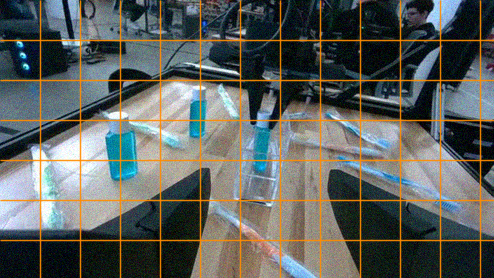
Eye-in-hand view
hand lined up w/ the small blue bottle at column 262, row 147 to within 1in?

nope

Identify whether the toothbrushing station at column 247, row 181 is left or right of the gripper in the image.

left

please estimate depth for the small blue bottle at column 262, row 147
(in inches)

14

